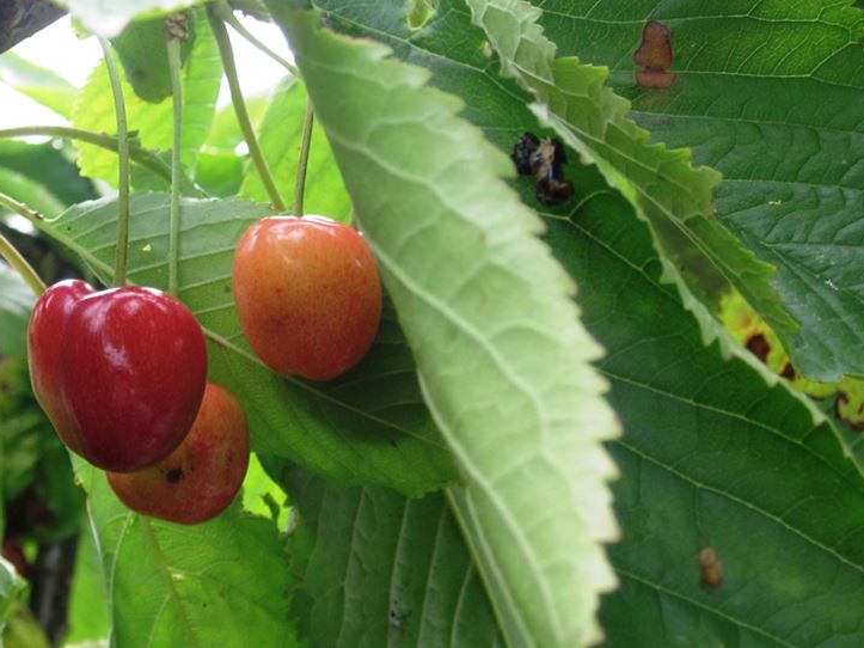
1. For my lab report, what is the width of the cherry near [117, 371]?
Approximately 2.1 centimetres.
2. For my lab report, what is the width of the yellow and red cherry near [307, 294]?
Approximately 1.9 centimetres.
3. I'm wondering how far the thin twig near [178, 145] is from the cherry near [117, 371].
Approximately 3.4 centimetres.
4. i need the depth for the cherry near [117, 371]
Approximately 23.4 centimetres.
